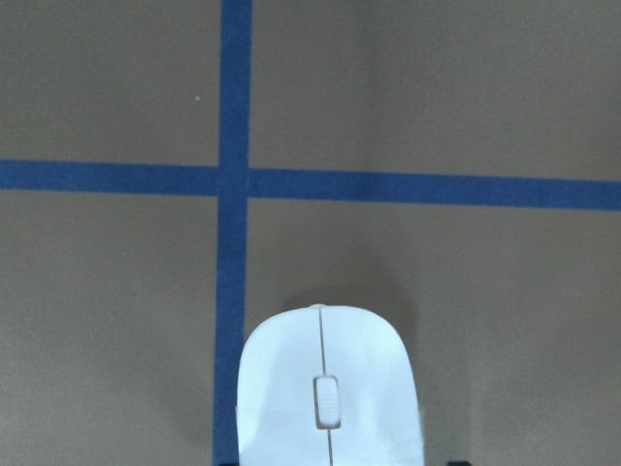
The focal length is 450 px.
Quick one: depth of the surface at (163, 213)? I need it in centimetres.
about 15.3cm
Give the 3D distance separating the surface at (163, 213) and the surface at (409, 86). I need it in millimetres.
about 93mm
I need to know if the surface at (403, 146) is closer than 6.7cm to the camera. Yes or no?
no
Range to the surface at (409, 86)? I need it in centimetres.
about 14.9cm
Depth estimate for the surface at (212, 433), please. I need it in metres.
about 0.161m
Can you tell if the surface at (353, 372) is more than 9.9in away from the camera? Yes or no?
no
